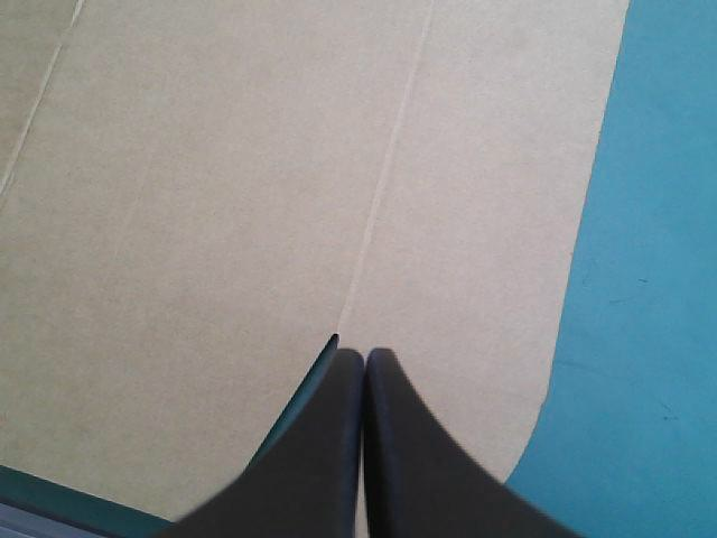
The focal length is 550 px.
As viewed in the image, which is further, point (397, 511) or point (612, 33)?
point (612, 33)

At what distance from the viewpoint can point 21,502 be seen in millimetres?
259

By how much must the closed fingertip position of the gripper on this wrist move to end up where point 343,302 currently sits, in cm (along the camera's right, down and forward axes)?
(-0.8, -0.3, 15.0)

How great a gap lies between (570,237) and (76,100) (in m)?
0.27

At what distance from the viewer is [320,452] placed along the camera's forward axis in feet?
0.26

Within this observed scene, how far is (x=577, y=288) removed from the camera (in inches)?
10.66

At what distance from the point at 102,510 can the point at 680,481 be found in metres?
0.27

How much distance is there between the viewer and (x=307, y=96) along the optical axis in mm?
292

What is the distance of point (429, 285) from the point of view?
27.2cm

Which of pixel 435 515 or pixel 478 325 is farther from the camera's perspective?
pixel 478 325

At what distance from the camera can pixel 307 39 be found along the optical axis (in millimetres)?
297

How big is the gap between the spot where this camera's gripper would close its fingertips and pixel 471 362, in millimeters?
155

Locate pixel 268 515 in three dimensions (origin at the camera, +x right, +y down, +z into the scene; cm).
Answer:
(-1.0, 3.1, 6.3)

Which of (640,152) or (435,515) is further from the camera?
(640,152)

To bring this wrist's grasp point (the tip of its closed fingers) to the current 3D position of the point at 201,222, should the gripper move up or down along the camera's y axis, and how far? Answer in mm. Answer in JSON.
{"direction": "up", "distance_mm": 42}

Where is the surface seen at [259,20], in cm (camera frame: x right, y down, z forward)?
(-5.3, -11.9, 29.9)

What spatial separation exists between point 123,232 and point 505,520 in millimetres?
259

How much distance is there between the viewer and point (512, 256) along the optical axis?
0.27 m

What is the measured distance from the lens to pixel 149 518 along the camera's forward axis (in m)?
0.25

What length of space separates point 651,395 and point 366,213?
159 millimetres

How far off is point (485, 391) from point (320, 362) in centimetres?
7.9

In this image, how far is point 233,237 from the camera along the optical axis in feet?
0.92

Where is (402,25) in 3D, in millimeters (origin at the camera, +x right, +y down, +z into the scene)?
(24, -116, 297)

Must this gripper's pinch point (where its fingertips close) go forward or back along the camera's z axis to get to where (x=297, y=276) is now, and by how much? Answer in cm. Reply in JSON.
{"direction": "forward", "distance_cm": 15.3}
